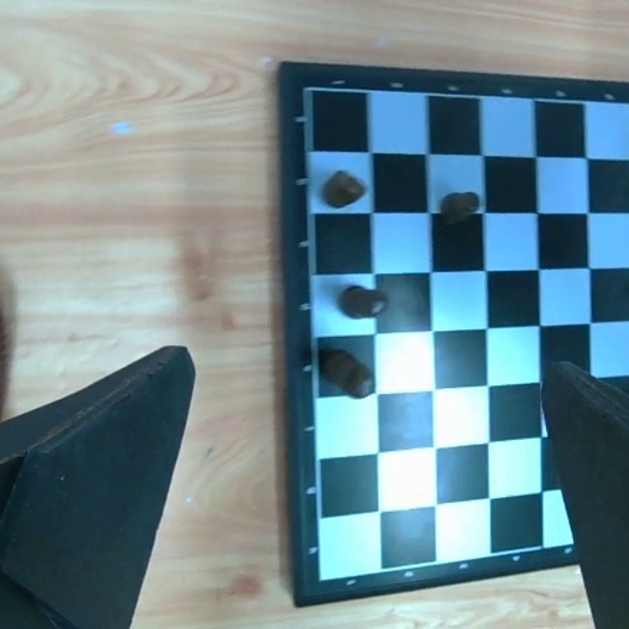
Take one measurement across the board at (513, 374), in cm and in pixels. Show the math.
True size ≈ 27.8 cm
Opposite edges: (508, 76), (517, 572)
Apparent size = sqrt((517 - 508)^2 + (572 - 76)^2) = 496 px
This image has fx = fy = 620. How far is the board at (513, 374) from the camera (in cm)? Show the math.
Distance from the camera = focal length * true size / apparent size = 620 * 27.8 / 496 = 34.8 cm
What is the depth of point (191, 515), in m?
0.320
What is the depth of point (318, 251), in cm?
31.7
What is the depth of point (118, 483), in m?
0.107
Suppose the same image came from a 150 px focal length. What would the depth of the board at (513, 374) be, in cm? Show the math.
Distance from the camera = focal length * true size / apparent size = 150 * 27.8 / 496 = 8.4 cm
